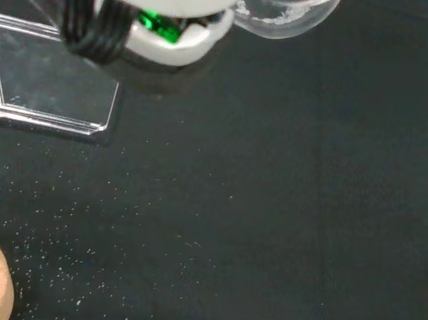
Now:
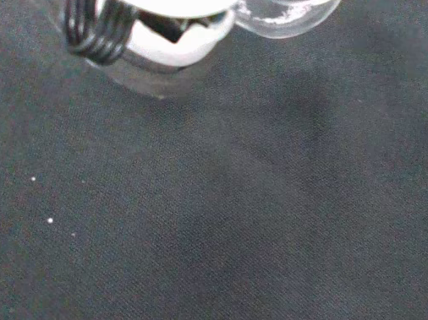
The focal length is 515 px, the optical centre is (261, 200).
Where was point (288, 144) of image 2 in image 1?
[312, 173]
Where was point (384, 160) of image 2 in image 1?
[349, 180]
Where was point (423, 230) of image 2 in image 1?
[366, 205]
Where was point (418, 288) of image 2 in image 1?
[364, 225]
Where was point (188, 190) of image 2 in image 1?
[276, 187]
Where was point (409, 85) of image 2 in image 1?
[358, 153]
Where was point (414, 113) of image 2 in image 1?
[360, 163]
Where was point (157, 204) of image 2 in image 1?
[266, 191]
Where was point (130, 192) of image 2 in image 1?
[256, 187]
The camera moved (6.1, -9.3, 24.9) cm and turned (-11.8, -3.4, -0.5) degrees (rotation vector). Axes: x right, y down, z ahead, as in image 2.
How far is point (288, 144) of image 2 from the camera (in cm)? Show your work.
Same point in image 1: (312, 173)
Lens distortion: small
Corrected for the turn = (312, 173) rotated by (11.8, 3.4, 0.5) degrees = (346, 64)
Disparity in y = 64 - 144 = -80 px
Pixels from centre = 64 - 200 = -136 px
Depth = (focal length · move down - pixels from centre · move ahead) / disparity = (515 · (-9.3) - (-136) · 24.9) / (-80) = (-4789.5 - (-3386.4)) / (-80) = -1403.1 / (-80) = 17.5 cm
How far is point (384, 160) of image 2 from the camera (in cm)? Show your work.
Same point in image 1: (349, 180)
Lens distortion: small
Corrected for the turn = (349, 180) rotated by (11.8, 3.4, 0.5) degrees = (385, 71)
Disparity in y = 71 - 160 = -89 px
Pixels from centre = 71 - 200 = -129 px
Depth = (focal length · move down - pixels from centre · move ahead) / disparity = (515 · (-9.3) - (-129) · 24.9) / (-89) = (-4789.5 - (-3212.1)) / (-89) = -1577.4 / (-89) = 17.7 cm
